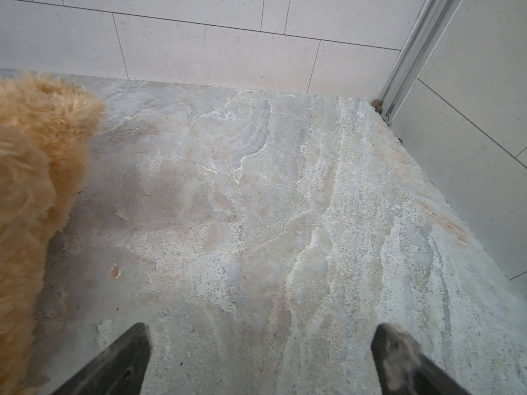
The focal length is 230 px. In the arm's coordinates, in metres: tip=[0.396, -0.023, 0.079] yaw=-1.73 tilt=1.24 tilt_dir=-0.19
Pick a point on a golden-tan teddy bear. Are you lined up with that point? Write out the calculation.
Golden-tan teddy bear: at (2, 190)
Spot straight below the gripper: (242, 374)
Gap right in the image ≈ -0.087 m
Gap up in the image ≈ 0.027 m
Image right, in the arm's axes = (cos(yaw), sin(yaw)) = (cos(-1.73), sin(-1.73)) = (-0.159, -0.987)
Image up, in the arm's axes = (-sin(yaw), cos(yaw)) = (0.987, -0.159)
Move = gap right * image right + gap up * image up = -0.087 * (-0.159, -0.987) + 0.027 * (0.987, -0.159) = (0.040, 0.082) m
Goal = tip + move = (0.396, -0.023) + (0.040, 0.082) = (0.436, 0.059) m
Length of the move = sqrt(0.040^2 + 0.082^2) = 0.091 m
Lined up (within 0.02 m)? 0.091 >= 0.02, so no
